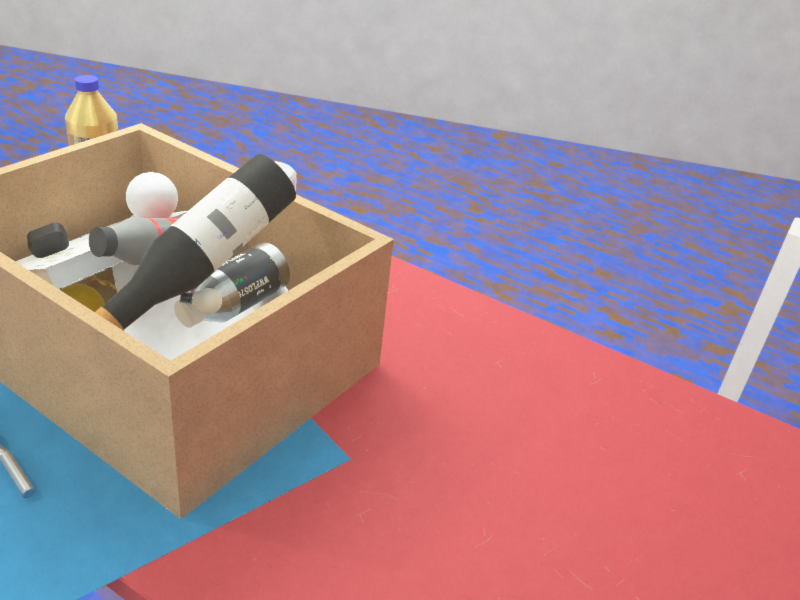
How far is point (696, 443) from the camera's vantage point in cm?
87.1

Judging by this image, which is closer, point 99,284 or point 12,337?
point 12,337

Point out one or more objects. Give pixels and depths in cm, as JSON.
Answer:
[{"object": "charger", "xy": [47, 240], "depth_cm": 85.9}, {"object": "ball", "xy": [151, 196], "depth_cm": 87.9}]

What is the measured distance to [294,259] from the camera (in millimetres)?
918

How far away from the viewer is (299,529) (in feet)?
2.371

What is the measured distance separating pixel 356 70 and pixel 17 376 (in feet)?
11.196

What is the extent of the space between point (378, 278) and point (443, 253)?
2.130 meters

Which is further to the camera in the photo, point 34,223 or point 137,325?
point 34,223

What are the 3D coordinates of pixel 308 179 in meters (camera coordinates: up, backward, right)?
(0.509, -3.342, -0.386)

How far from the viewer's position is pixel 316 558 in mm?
699

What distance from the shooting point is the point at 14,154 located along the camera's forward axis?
3.259 metres

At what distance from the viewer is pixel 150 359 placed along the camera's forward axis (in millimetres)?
636

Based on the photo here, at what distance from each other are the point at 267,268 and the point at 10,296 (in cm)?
24.6

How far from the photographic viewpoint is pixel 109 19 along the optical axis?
408.5 centimetres

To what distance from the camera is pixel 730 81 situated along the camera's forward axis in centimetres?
367.0

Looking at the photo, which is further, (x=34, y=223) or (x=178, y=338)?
(x=34, y=223)

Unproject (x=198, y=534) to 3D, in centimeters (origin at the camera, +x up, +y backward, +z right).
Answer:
(-20.9, -70.6, -18.0)

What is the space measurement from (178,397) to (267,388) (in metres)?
0.119
